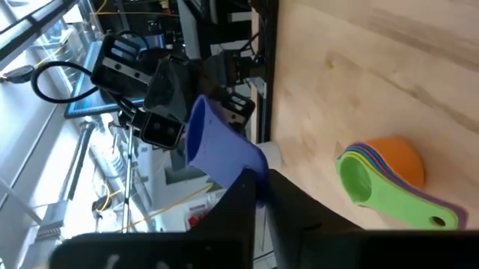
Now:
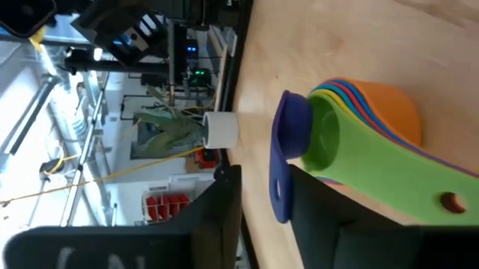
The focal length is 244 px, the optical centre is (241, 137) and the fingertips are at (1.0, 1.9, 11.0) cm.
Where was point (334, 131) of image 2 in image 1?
[367, 178]
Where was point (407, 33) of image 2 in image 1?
[402, 105]
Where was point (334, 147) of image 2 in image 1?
[370, 188]
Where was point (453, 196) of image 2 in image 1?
[441, 220]
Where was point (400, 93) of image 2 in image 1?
[405, 145]
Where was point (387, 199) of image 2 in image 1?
[407, 220]
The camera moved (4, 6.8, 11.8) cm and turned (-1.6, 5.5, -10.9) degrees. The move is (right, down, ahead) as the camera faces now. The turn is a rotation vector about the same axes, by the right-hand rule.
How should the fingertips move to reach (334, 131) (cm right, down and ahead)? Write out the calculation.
In image 1: (367, 178)
Lens distortion: small
With the camera's turn undone = (367, 178) rotated by (1.6, -5.5, 10.9) degrees = (329, 189)
Shift in y = 189 - 131 = 58 px
Pixels from centre = 189 - 137 = 52 px
Depth = (focal length * move down - pixels from centre * move ahead) / shift = (244 * 6.8 - 52 * 11.8) / 58 = (1659.2 - 613.6) / 58 = 1045.6 / 58 = 18.0 cm
Right of the camera = (x - centre x) * depth / focal length = (334 - 241) * 18.0 / 244 = 6.9 cm
Down from the camera = (y - centre y) * depth / focal length = (131 - 137) * 18.0 / 244 = -0.4 cm
Offset = (right, down, depth) - fingertips = (6.9, -0.4, 18.0) - (1.0, 1.9, 11.0) = (5.9, -2.3, 7.0) cm
Between the fingers? no
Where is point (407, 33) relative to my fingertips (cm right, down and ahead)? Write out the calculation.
In image 1: (402, 105)
Lens distortion: small
With the camera's turn undone = (402, 105) rotated by (1.6, -5.5, 10.9) degrees = (374, 127)
Shift in y = 127 - 33 = 94 px
Pixels from centre = 127 - 137 = -10 px
Depth = (focal length * move down - pixels from centre * move ahead) / shift = (244 * 6.8 - (-10) * 11.8) / 94 = (1659.2 - (-118)) / 94 = 1777.2 / 94 = 18.9 cm
Right of the camera: about 13.1 cm
Down from the camera: about -8.2 cm
Offset = (right, down, depth) - fingertips = (13.1, -8.2, 18.9) - (1.0, 1.9, 11.0) = (12.1, -10.1, 7.9) cm
Between the fingers? no
